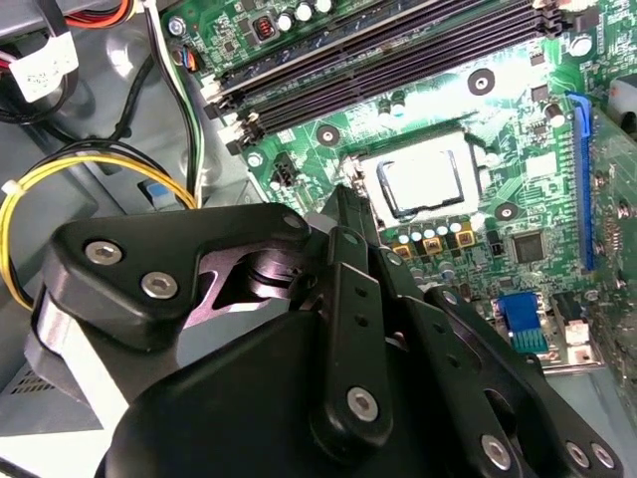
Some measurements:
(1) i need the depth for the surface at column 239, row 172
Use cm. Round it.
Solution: 24
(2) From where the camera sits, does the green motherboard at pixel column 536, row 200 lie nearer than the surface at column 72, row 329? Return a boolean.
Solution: false
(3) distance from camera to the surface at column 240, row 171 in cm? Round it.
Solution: 24
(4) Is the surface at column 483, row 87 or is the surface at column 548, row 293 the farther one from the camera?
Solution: surface at column 548, row 293
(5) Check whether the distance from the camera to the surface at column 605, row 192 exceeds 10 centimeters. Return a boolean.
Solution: true
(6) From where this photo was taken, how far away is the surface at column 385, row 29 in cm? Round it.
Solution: 16
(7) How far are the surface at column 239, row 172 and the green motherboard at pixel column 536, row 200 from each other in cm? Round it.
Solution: 17
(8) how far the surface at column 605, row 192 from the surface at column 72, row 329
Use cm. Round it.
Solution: 20
